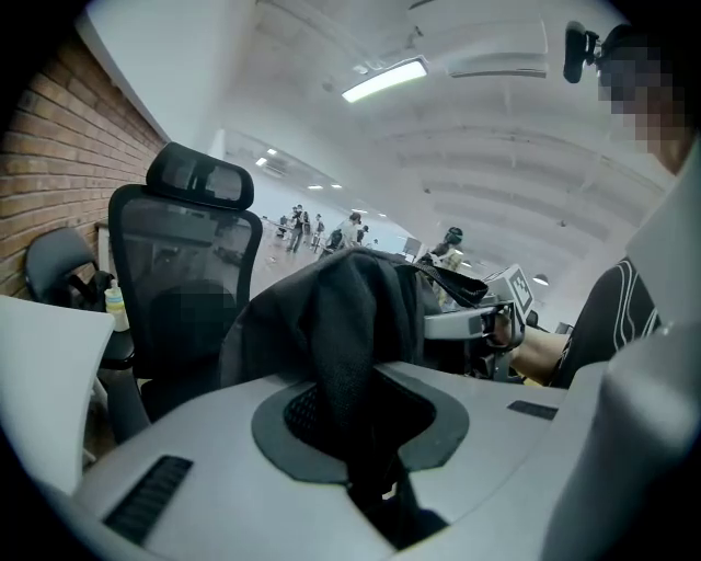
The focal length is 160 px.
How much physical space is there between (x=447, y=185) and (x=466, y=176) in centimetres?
58.1

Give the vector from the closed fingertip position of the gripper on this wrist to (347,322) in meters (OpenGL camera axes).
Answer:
(-0.010, 0.028, 0.017)

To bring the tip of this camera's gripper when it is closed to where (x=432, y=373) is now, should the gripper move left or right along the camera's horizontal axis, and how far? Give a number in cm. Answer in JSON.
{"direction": "right", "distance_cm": 3.5}

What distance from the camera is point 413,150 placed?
111.10 inches

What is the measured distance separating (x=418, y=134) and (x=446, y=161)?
84.9cm

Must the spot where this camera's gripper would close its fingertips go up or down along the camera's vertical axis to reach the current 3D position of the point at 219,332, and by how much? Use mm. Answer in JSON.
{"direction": "down", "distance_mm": 151}

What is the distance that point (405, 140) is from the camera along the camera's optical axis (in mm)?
2630

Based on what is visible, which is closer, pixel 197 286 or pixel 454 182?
pixel 197 286

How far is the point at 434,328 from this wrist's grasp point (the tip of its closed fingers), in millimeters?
92

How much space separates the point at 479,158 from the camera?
87.09 inches

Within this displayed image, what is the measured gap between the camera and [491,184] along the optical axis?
260.0 centimetres

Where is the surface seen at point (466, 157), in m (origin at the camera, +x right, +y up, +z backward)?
(2.199, 2.343, -2.356)

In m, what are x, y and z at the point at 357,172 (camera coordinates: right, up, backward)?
(0.136, 2.304, -3.201)

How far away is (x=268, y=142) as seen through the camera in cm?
205.1

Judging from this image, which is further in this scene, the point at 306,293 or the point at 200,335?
the point at 200,335

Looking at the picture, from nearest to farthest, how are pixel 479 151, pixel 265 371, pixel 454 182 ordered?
pixel 265 371
pixel 479 151
pixel 454 182

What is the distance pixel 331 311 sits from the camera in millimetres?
93

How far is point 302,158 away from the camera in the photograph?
251.5 centimetres

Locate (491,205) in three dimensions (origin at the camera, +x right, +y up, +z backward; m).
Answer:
(3.410, 1.802, -3.116)

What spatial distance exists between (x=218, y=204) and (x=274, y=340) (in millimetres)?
592

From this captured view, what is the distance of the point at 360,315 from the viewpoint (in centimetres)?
9.4

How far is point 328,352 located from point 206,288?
0.607 metres

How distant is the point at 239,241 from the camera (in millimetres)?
545

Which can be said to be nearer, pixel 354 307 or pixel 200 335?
pixel 354 307

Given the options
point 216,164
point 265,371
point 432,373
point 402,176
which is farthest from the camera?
point 402,176

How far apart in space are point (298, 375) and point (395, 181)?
4527 mm

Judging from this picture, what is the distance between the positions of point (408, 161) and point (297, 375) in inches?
173.34
